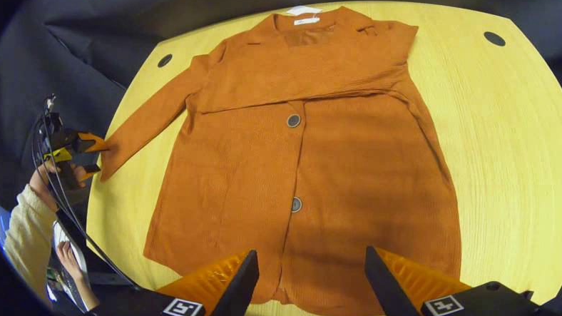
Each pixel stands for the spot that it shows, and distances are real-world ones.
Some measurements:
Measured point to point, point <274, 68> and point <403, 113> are 234 millimeters apart.
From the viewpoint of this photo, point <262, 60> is 397 millimeters away.
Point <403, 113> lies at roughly 284 millimeters from the camera.
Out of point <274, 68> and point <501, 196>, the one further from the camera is point <274, 68>.
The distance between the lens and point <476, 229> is 200 millimeters.
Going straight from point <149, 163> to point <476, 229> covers 568 millimeters.
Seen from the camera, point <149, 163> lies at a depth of 421 millimeters.
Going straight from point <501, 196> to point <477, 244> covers 83 millimeters.
